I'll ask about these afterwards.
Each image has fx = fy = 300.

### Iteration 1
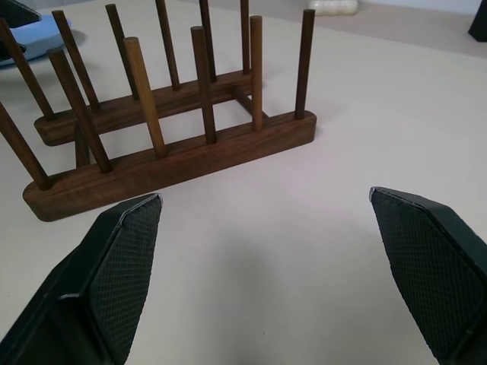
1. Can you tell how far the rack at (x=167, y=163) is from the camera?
The depth is 0.208 metres.
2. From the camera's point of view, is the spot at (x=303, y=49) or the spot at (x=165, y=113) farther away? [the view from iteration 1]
the spot at (x=165, y=113)

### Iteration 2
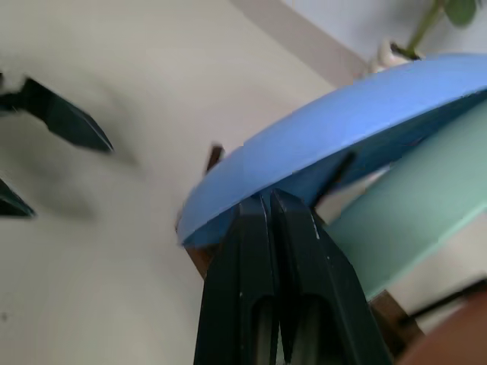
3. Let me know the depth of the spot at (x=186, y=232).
It's 0.118 metres away.
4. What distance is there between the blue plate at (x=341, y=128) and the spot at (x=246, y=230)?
Around 0.039 metres.
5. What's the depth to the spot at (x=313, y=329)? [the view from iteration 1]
0.134 metres from the camera.
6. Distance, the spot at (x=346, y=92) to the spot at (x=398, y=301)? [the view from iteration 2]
My estimate is 0.229 metres.
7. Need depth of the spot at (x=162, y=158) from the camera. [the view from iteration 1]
About 0.210 metres from the camera.
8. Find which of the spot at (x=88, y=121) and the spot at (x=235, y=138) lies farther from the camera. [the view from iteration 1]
That's the spot at (x=235, y=138).
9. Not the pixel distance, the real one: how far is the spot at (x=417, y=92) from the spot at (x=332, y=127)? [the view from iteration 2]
About 0.026 metres.
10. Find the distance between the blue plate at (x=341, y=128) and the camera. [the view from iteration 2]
Close to 0.083 metres.
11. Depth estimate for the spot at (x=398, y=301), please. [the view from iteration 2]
Looks like 0.252 metres.
